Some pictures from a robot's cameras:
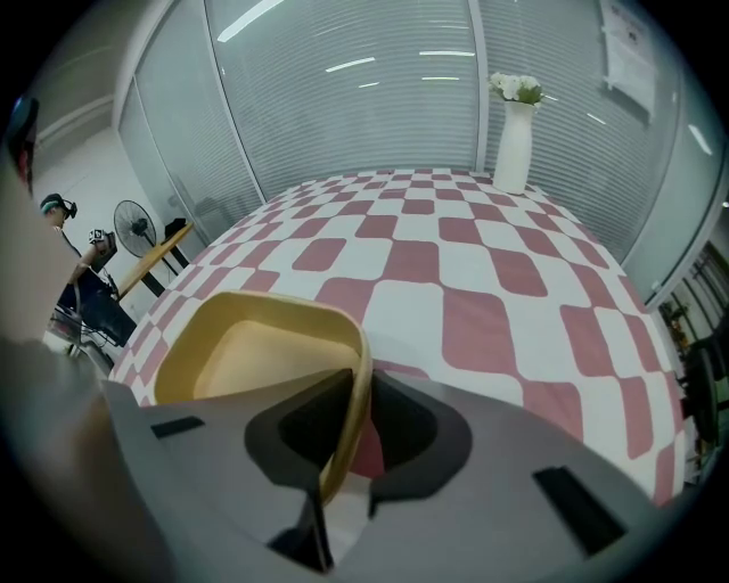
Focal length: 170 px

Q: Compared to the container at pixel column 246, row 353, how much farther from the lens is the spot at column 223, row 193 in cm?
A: 74.6 cm.
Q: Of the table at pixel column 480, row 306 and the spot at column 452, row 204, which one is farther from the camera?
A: The spot at column 452, row 204.
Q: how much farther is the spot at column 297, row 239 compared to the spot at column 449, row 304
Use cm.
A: 14.5 cm.
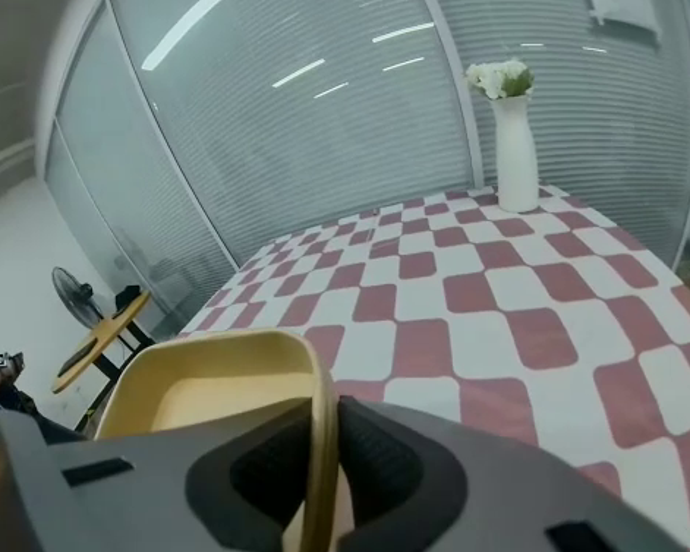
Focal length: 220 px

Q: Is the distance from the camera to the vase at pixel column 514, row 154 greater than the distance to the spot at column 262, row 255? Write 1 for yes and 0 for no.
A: 0
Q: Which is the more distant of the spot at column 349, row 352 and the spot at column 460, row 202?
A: The spot at column 460, row 202.
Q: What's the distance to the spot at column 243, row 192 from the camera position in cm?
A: 82.5 cm.
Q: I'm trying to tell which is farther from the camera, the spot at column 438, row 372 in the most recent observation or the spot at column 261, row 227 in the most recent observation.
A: The spot at column 261, row 227 in the most recent observation.
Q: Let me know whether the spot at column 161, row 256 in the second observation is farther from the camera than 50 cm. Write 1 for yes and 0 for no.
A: 1
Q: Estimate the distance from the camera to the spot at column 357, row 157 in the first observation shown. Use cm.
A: 61.7 cm.
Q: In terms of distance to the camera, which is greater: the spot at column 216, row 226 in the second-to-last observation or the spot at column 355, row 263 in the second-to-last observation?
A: The spot at column 216, row 226 in the second-to-last observation.
